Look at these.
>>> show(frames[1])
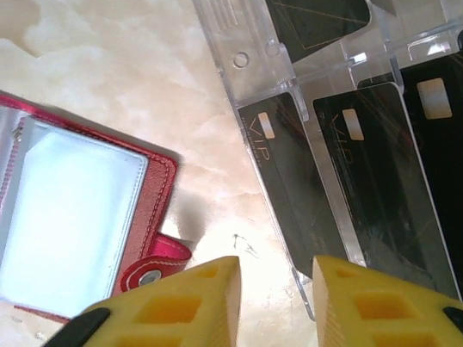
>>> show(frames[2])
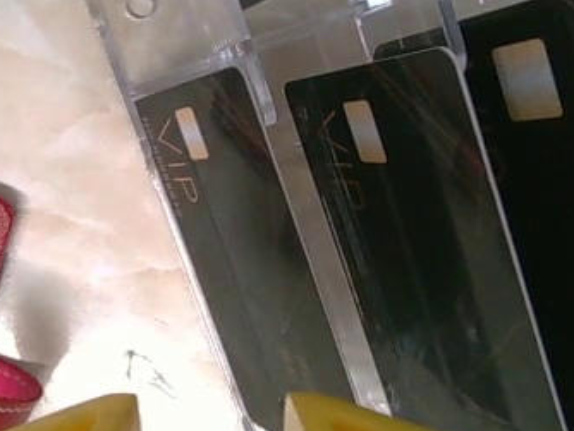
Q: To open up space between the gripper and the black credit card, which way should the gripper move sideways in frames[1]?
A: left
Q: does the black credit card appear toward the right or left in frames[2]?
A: right
